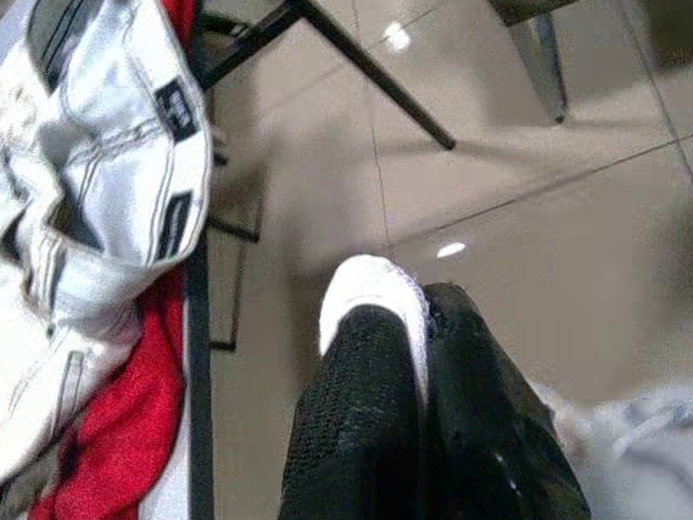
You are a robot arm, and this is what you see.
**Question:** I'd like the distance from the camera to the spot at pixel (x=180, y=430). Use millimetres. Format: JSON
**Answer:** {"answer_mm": 269}

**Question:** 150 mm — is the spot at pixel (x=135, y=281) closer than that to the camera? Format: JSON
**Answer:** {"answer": false}

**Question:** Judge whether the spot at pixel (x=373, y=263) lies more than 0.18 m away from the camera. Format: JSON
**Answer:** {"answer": false}

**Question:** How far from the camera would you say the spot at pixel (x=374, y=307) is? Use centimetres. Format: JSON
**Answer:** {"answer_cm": 8}

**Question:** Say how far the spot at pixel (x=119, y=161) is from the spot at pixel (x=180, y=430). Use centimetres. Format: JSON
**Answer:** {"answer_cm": 20}

